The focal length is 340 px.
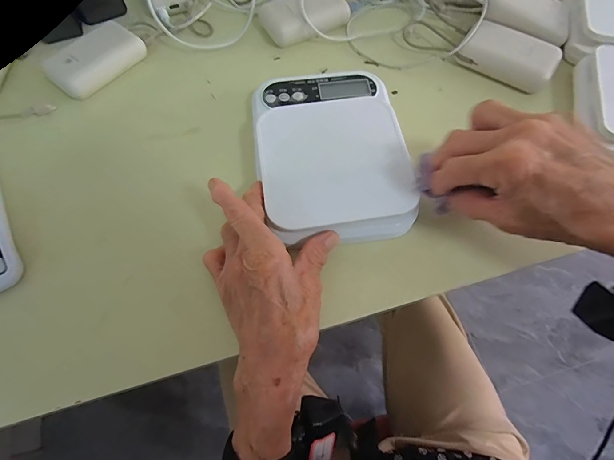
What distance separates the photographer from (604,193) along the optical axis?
0.655 ft

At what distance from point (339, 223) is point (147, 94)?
26.6cm

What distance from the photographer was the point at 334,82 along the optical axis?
0.370m

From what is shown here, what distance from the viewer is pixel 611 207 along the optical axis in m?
0.199

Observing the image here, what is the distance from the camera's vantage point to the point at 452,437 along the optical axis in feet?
1.434

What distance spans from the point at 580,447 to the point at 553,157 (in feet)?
3.464

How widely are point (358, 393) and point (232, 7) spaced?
0.920 metres

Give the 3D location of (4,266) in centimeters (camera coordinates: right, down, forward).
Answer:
(-26.1, 3.2, 29.4)

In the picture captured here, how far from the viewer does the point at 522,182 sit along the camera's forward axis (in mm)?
210

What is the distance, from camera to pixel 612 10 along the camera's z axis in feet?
1.367

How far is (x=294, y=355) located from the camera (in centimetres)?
23.0

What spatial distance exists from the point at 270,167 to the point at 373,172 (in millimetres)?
93

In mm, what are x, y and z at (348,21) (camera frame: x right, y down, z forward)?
(52, -262, 428)

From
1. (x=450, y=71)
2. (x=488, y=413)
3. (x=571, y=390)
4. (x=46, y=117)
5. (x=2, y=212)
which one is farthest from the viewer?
(x=571, y=390)

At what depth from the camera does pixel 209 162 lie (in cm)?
35.7

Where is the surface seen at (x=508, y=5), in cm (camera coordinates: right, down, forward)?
(23.4, -26.0, 39.4)

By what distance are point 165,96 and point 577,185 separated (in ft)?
1.268

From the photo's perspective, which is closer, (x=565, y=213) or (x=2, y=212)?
(x=565, y=213)

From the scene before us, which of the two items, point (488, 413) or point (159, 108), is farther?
point (488, 413)

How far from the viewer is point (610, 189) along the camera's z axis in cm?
19.9

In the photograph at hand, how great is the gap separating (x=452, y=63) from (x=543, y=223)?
0.267m

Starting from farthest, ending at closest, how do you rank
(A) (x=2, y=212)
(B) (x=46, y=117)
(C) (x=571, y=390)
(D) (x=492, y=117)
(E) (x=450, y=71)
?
(C) (x=571, y=390)
(E) (x=450, y=71)
(B) (x=46, y=117)
(A) (x=2, y=212)
(D) (x=492, y=117)

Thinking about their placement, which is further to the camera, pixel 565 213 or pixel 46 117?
pixel 46 117
